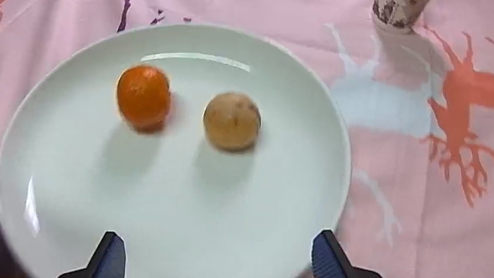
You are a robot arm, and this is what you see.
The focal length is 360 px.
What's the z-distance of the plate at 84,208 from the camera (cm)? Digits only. 24.4
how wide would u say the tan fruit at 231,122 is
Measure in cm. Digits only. 4.1
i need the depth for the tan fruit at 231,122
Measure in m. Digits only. 0.249
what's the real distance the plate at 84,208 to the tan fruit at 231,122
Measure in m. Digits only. 0.121
